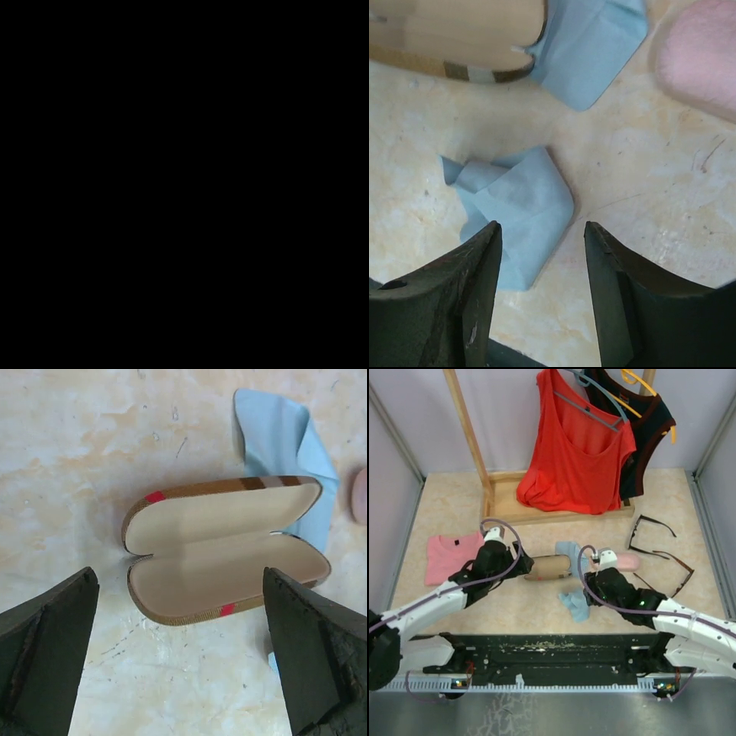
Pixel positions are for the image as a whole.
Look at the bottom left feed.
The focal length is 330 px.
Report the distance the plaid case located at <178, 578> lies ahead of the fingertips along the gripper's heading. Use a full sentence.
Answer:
Projected onto the approach axis, the distance from the fingertips to the plaid case located at <178, 578> comes to 0.044 metres.
